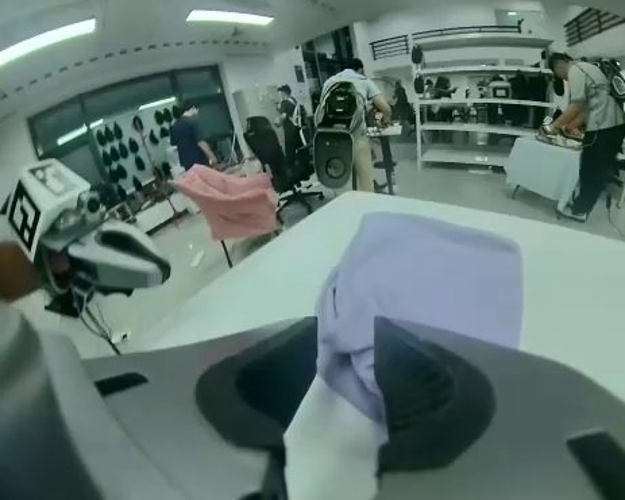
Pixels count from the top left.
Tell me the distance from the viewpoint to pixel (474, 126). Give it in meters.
Pixel (474, 126) sits about 1.845 m away.
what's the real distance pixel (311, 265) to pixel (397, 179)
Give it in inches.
I get 104.9 in.
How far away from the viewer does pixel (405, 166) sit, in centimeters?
About 285.4 cm from the camera.
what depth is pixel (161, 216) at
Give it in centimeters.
I'd estimate 309.8 cm.
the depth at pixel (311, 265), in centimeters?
34.6 cm from the camera.
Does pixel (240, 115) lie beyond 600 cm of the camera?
No.
